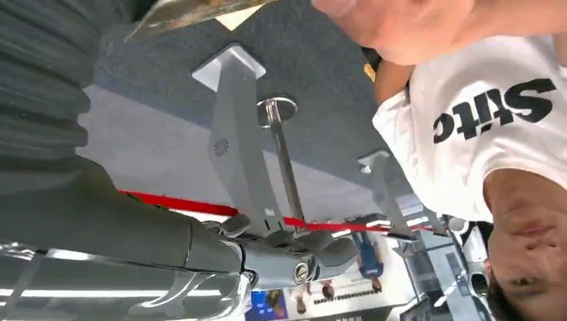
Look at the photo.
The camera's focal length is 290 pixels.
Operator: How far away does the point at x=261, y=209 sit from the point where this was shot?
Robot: Somewhere near 140.2 centimetres.
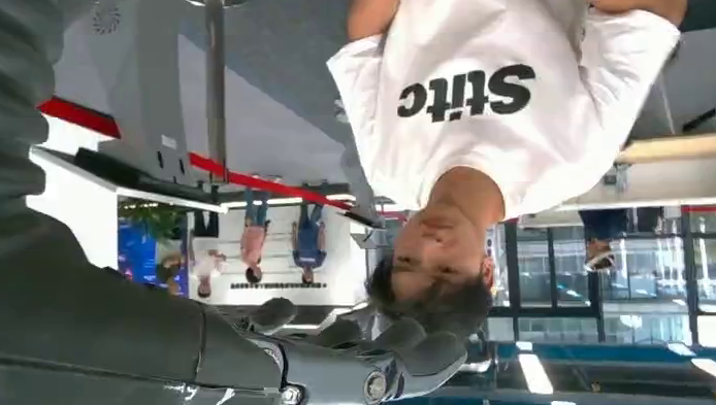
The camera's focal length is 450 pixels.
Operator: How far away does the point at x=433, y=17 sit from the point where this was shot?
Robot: Somewhere near 79.4 centimetres.
